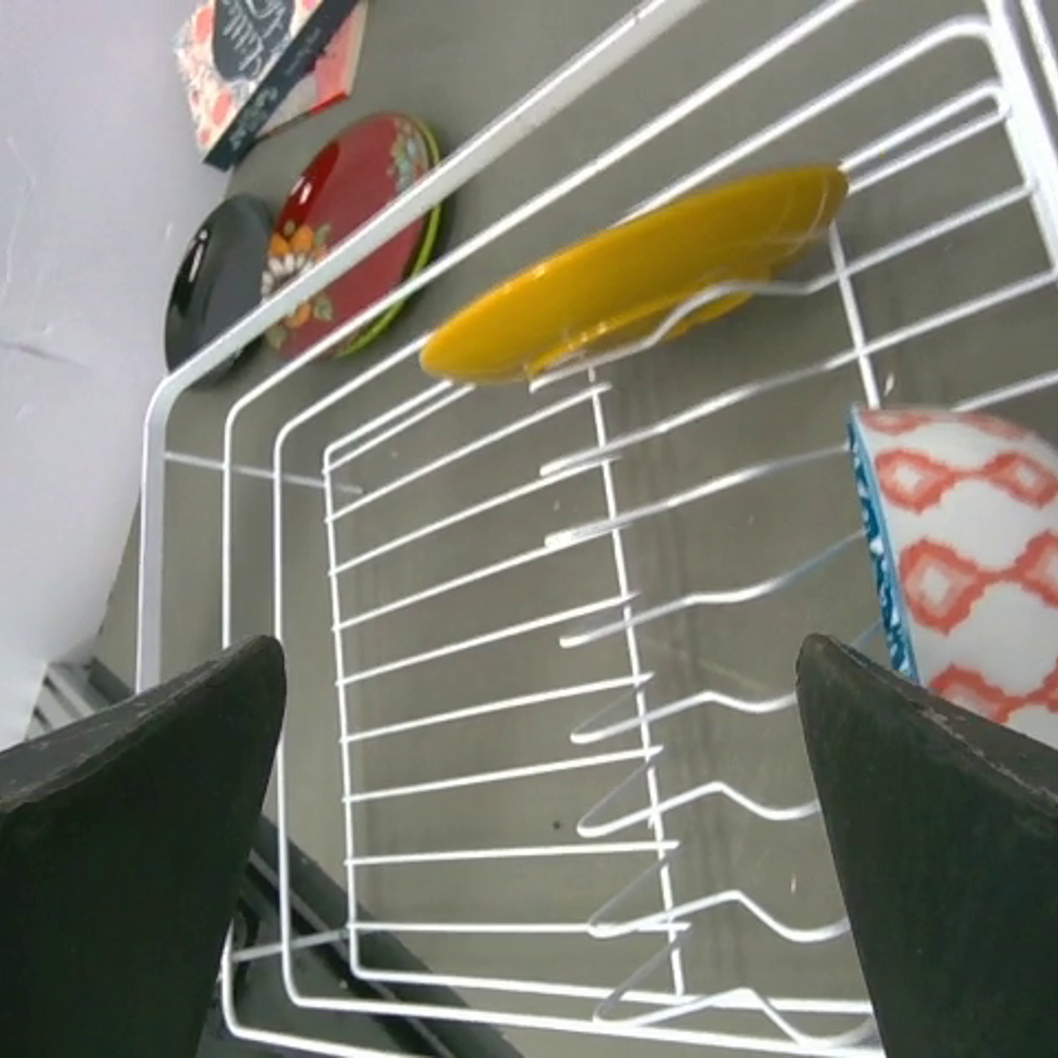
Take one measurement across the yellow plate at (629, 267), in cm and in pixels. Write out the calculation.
Actual size ≈ 14.0 cm
Edge pixels: (430, 374), (844, 194)
Size in pixels = √((844 - 430)² + (374 - 194)²) = 451 px
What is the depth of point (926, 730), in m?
0.100
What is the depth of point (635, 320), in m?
0.265
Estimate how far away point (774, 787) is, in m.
0.307
